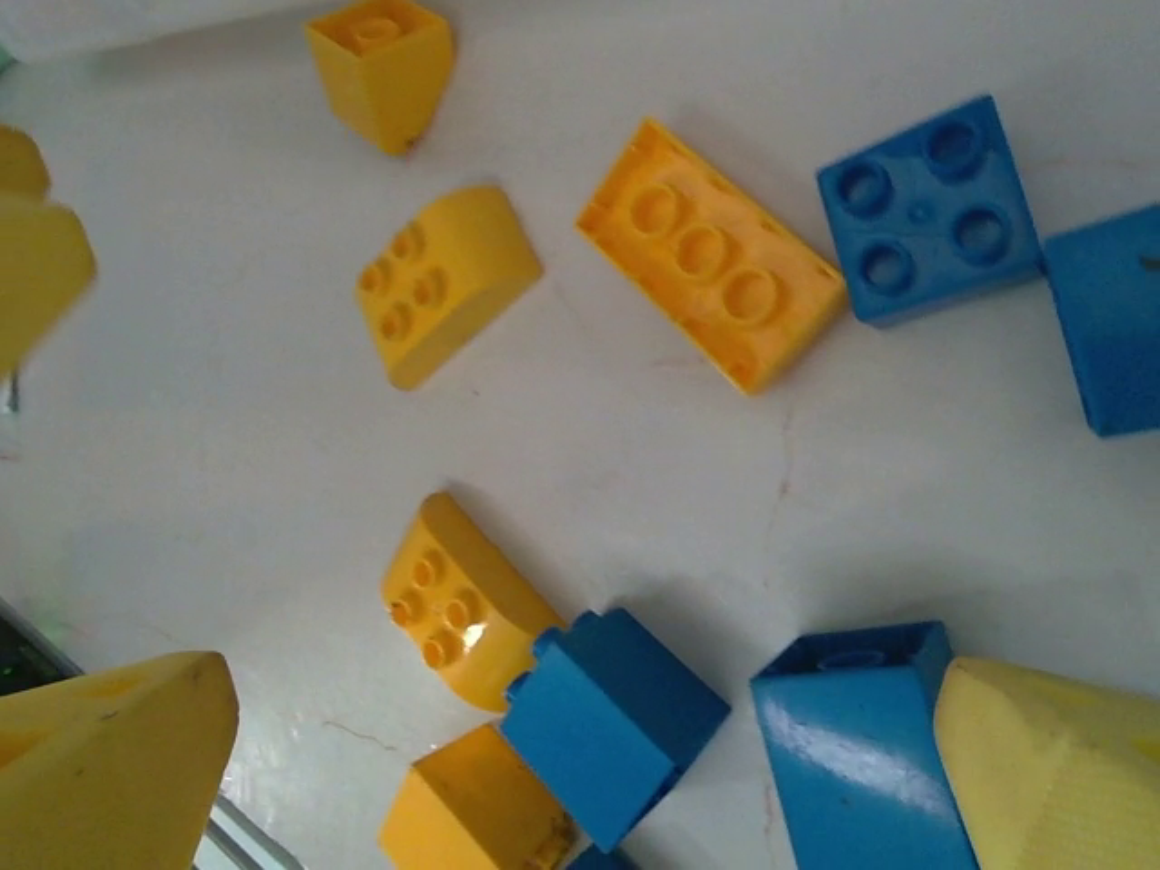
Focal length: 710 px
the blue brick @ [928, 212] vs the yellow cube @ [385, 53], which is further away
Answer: the yellow cube
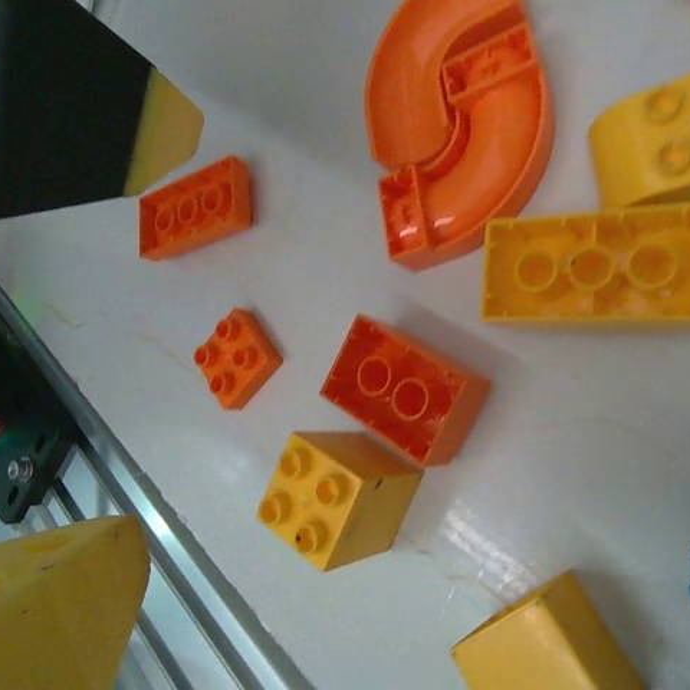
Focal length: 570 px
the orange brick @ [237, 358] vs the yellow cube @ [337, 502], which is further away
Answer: the orange brick
